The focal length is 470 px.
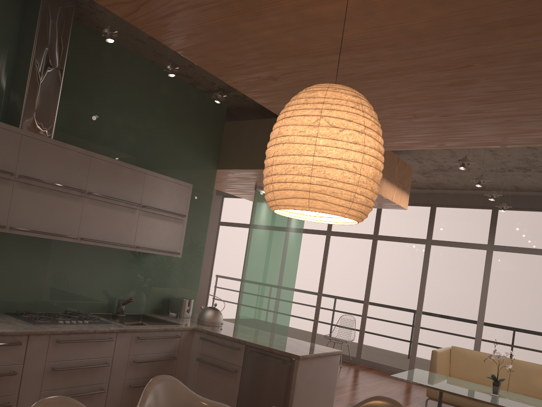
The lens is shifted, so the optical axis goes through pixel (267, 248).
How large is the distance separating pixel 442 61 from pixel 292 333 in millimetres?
7818

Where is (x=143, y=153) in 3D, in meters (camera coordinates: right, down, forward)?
(-1.24, -0.95, 4.66)

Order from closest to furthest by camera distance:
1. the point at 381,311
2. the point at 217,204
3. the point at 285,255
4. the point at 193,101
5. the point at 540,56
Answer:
the point at 540,56
the point at 193,101
the point at 285,255
the point at 381,311
the point at 217,204

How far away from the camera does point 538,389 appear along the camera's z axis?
606 cm

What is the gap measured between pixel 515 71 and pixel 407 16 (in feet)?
2.55

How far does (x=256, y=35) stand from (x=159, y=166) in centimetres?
256

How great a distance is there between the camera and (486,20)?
208 cm

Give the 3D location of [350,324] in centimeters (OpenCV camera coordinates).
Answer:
(160, 147, 907)

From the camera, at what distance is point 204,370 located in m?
4.34

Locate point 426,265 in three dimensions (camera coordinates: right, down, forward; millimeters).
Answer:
(2836, 291, 8347)

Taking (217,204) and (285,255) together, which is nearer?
(285,255)

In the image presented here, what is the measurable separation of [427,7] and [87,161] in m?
2.77

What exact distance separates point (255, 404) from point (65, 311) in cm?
182

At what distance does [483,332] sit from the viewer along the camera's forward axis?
769cm

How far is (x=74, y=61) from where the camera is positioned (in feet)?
13.1

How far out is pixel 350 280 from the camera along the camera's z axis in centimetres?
918

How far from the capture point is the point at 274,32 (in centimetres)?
247

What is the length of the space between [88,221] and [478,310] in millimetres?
6471

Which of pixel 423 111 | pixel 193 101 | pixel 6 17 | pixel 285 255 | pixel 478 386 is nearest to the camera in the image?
pixel 423 111

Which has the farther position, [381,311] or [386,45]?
[381,311]

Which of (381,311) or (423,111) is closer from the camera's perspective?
(423,111)

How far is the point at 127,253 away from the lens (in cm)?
462

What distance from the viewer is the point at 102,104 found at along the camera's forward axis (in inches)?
167
